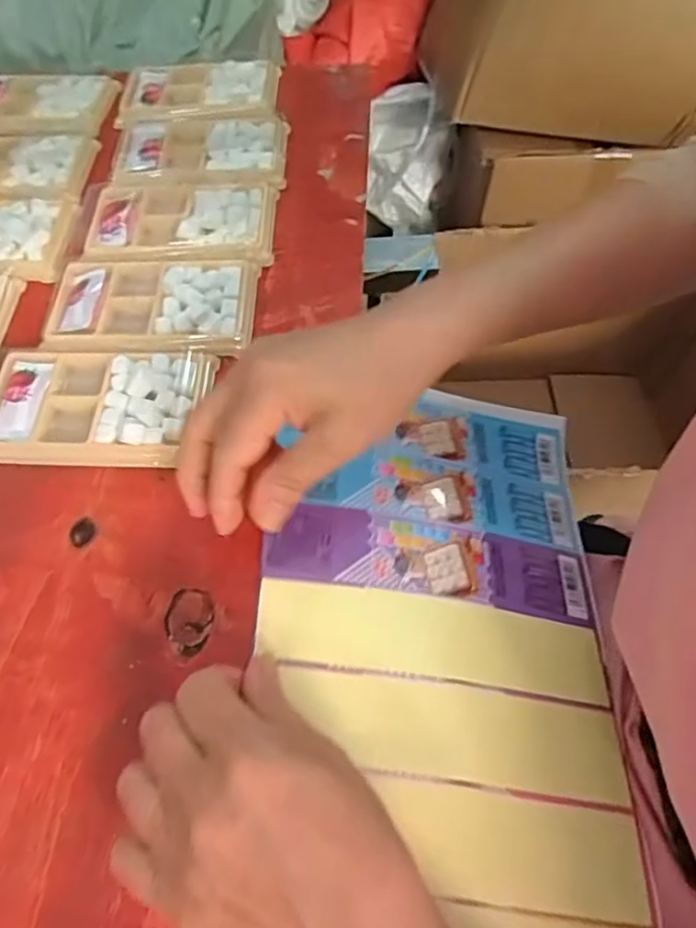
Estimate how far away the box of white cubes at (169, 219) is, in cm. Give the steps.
Edges: (92, 218), (274, 225)
Actual size ~ 13.2 cm
Size in pixels = sqrt((274 - 92)**2 + (225 - 218)**2) = 182 px
Focal length ~ 610 px
Distance from the camera = focal length * actual size / size in pixels = 610 * 13.2 / 182 = 44.2 cm
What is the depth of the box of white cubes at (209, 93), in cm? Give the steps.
Edges: (120, 99), (278, 81)
Actual size ~ 13.5 cm
Size in pixels = sqrt((278 - 120)**2 + (99 - 81)**2) = 159 px
Distance from the camera = focal length * actual size / size in pixels = 610 * 13.5 / 159 = 51.8 cm
